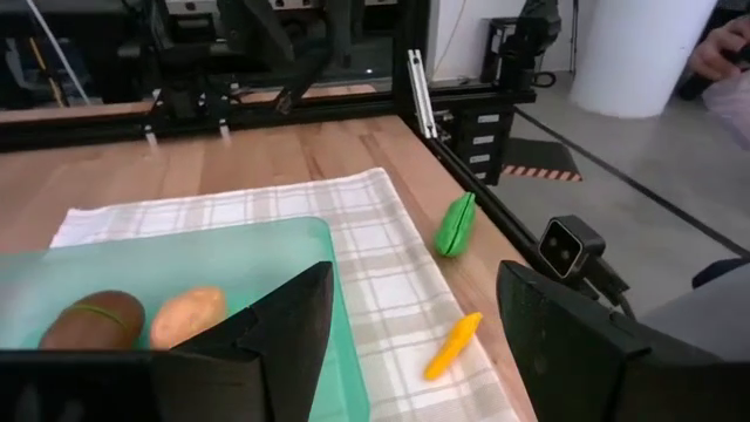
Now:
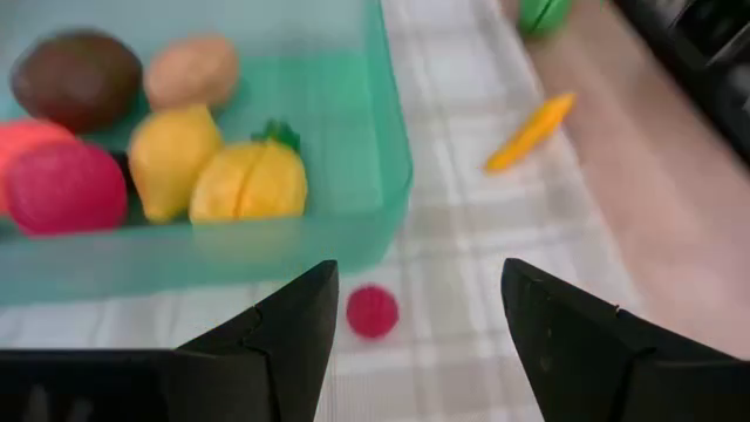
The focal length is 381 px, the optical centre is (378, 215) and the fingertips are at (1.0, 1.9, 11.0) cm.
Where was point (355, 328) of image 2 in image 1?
out of view
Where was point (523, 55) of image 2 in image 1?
[442, 278]
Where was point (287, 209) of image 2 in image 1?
out of view
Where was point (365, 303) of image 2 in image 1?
out of view
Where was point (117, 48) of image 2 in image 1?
[129, 305]
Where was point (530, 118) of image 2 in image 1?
[453, 331]
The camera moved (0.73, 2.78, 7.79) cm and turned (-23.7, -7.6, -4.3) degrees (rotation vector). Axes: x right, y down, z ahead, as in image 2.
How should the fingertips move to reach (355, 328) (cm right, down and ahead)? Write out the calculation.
Same point in image 1: out of view, so can't triangulate
Depth ≈ 16.1 cm
Right of the camera = (x − centre x) × depth ÷ focal length = (355 − 378) × 16.1 ÷ 381 = -1.0 cm
Down from the camera = (y − centre y) × depth ÷ focal length = (328 − 215) × 16.1 ÷ 381 = 4.8 cm
Offset = (right, down, depth) − fingertips = (-1.0, 4.8, 16.1) − (1.0, 1.9, 11.0) = (-2.0, 2.9, 5.1) cm
Would closing now pinch that exact spot? no
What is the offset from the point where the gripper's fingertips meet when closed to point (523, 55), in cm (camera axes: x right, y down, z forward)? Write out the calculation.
Same point in image 1: (442, 278)
Lens distortion: small
Corrected for the turn = (442, 278) rotated by (23.7, 7.6, 4.3) degrees = (499, 124)
Parallax in y = 124 − 55 = 69 px
Pixels from centre = 124 − 215 = -91 px
Depth = (focal length × move down − pixels from centre × move ahead) ÷ parallax = (381 × 2.78 − (-91) × 7.79) ÷ 69 = (1059.18 − (-708.89)) ÷ 69 = 1768.07 ÷ 69 = 25.6 cm
Right of the camera ≈ 9.9 cm
Down from the camera ≈ -10.9 cm
Offset = (right, down, depth) − fingertips = (9.9, -10.9, 25.6) − (1.0, 1.9, 11.0) = (8.9, -12.8, 14.6) cm
Would closing now pinch that exact spot? no
